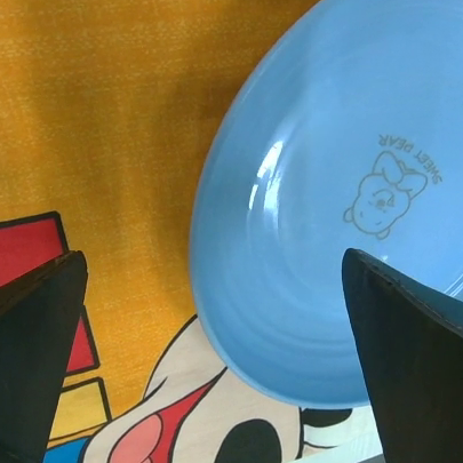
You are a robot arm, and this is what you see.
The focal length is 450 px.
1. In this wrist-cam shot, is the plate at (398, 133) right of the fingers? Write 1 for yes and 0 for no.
1
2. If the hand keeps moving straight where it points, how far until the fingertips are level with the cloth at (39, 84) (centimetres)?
3.9 centimetres
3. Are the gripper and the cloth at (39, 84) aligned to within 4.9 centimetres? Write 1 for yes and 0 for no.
0
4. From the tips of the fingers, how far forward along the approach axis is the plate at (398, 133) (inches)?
2.5 inches
